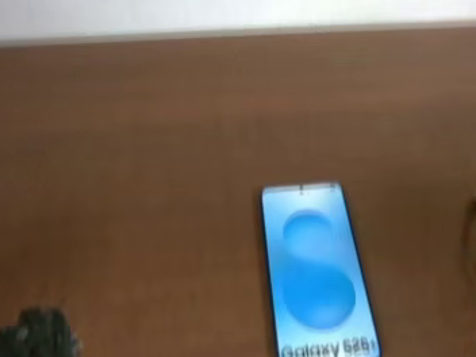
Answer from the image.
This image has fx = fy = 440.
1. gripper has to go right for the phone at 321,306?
yes
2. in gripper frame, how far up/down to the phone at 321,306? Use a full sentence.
The TCP, moving up or down in the tool frame to center on the phone at 321,306, needs to go 6.3 in down.
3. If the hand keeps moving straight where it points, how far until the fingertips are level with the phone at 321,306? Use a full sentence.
The approach-axis offset between the TCP and the phone at 321,306 is 7.4 in.
